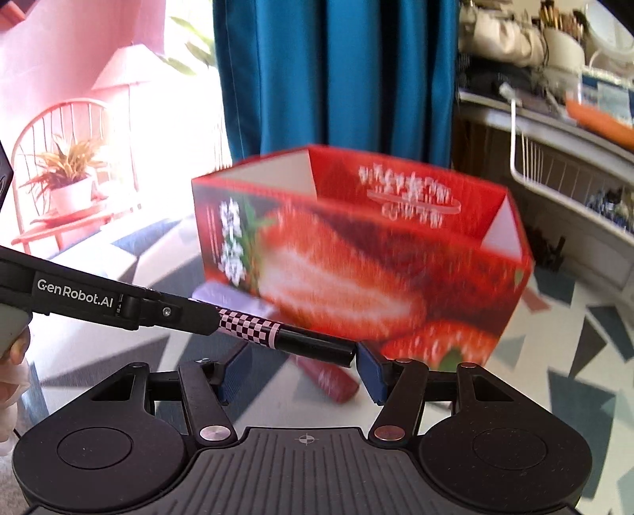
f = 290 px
What's the depth to the dark red tube at x=329, y=380?
=> 21.1 cm.
What's the camera depth reading for pixel x=309, y=302?
=> 25.7 cm.
I'm wondering how far pixel x=143, y=381 is from the dark red tube at x=329, y=380.
=> 15.9 cm.
